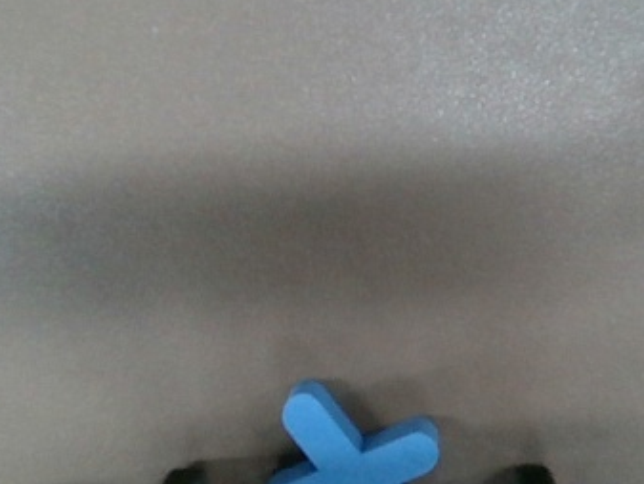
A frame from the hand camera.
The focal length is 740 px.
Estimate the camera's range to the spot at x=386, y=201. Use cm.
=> 14
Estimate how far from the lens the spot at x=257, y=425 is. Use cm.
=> 15
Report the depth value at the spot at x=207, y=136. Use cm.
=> 15
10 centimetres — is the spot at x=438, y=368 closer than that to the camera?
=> no
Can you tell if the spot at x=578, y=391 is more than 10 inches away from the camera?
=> no
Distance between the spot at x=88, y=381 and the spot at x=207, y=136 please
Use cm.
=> 6
